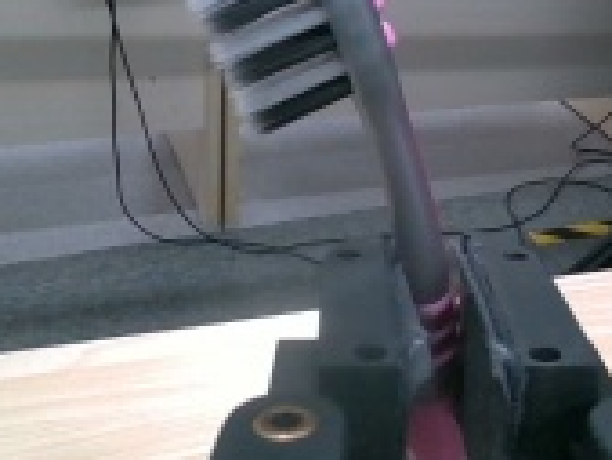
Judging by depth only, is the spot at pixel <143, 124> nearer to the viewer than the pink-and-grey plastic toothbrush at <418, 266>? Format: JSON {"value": false}
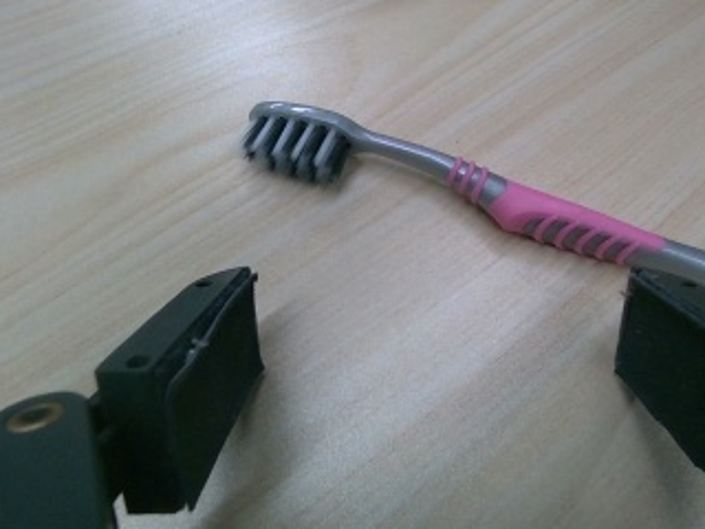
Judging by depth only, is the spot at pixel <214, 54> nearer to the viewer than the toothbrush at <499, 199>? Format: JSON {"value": false}
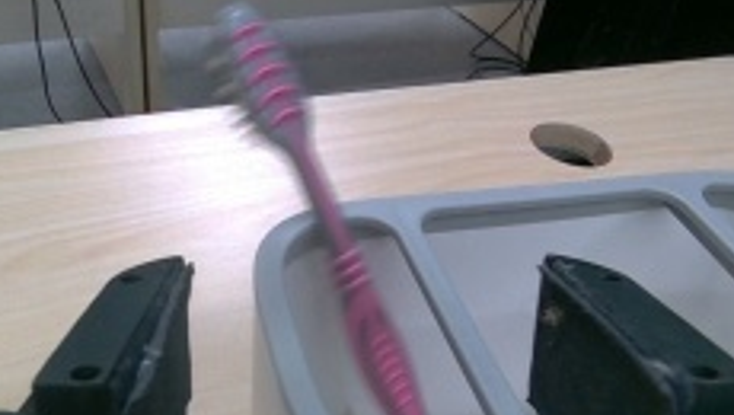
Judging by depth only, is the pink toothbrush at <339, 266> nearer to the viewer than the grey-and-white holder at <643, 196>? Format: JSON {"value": true}
